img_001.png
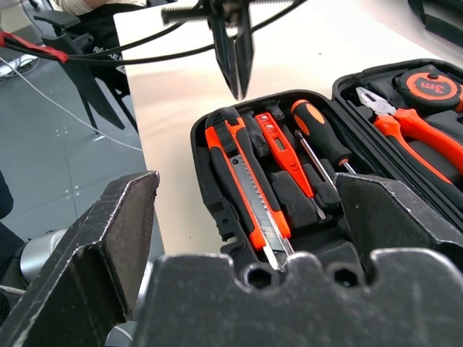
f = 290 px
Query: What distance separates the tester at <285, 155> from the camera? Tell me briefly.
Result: 247 mm, roughly.
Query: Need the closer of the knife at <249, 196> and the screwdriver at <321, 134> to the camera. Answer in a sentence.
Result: I'd say the knife.
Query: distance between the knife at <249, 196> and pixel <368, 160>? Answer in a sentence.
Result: They're about 102 mm apart.
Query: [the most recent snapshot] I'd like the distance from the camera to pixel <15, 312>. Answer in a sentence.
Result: I'd estimate 50 mm.
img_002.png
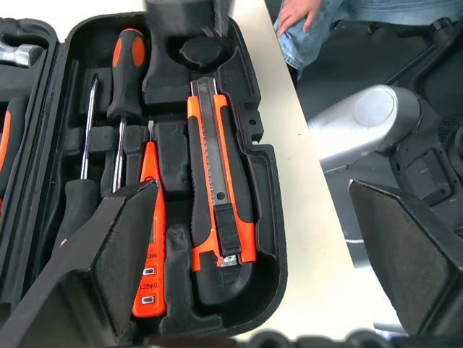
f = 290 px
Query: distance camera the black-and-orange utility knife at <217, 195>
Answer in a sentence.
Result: The camera is 169 mm from the black-and-orange utility knife at <217, 195>.
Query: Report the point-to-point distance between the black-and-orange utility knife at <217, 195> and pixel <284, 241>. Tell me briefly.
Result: Somewhere around 46 mm.
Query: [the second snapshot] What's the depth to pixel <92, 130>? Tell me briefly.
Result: 193 mm, roughly.
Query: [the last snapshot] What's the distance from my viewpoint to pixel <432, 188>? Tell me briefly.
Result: About 319 mm from the camera.
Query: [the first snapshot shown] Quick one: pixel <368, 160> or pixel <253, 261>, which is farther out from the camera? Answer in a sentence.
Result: That would be pixel <368, 160>.
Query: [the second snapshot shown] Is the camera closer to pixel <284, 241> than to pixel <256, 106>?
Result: Yes.
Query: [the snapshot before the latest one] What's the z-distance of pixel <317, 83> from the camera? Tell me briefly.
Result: Somewhere near 347 mm.
